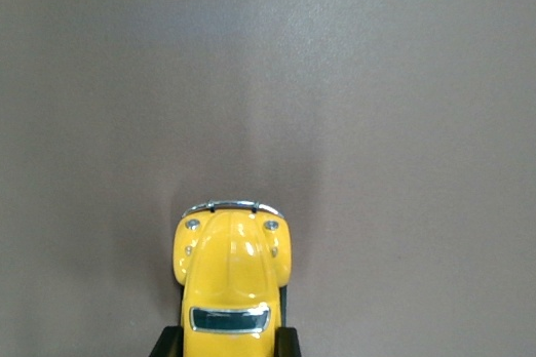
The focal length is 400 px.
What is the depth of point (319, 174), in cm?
17.1
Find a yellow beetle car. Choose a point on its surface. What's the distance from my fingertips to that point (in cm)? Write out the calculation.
Where the fingertips would meet: pixel (232, 350), depth ≈ 16.4 cm
Yellow beetle car: pixel (228, 317), depth ≈ 13.9 cm
Ahead = object depth − fingertip depth = 13.9 − 16.4 = -2.5 cm
Right of the fingertips ≈ 0.0 cm
Down from the fingertips ≈ -2.0 cm
Distance = √(ahead² + right² + down²) = √((-2.5)² + 0.0² + (-2.0)²) = 3.2 cm
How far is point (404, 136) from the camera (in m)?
0.172
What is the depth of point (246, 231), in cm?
14.6
